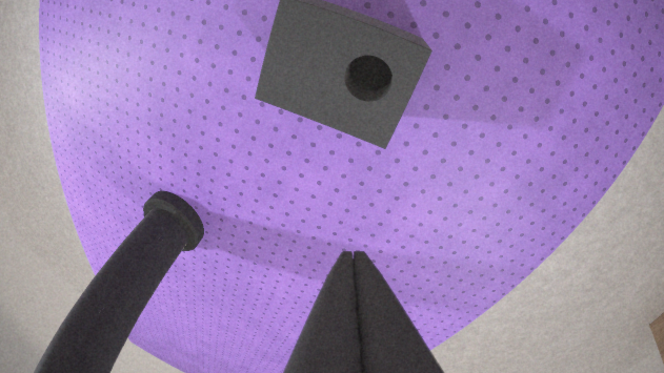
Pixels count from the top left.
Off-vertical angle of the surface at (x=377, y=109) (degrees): 90°
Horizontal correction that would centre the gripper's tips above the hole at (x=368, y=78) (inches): 2 inches
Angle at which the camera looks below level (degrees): 54°
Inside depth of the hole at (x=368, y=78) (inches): 1 inch
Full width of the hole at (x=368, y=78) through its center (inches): 1 inch
